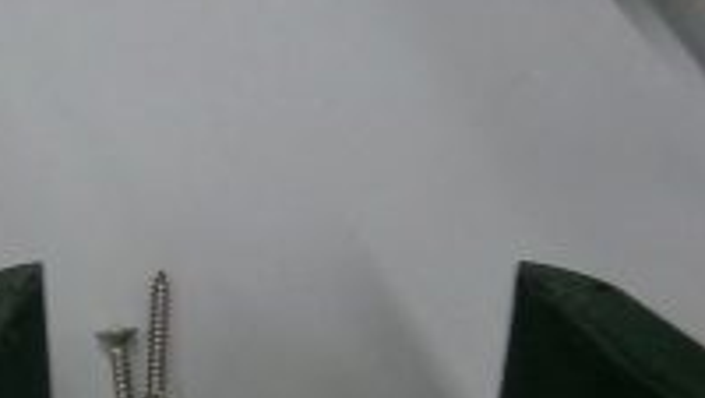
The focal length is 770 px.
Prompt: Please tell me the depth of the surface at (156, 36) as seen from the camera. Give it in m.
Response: 0.144 m

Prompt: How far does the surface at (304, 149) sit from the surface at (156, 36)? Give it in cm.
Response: 3.6 cm

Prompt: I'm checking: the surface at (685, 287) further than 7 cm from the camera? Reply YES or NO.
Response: YES

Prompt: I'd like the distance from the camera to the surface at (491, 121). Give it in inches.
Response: 5.8 in

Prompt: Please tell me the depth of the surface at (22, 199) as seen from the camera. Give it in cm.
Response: 13.0 cm

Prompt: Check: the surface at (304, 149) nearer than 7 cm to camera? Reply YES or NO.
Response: NO

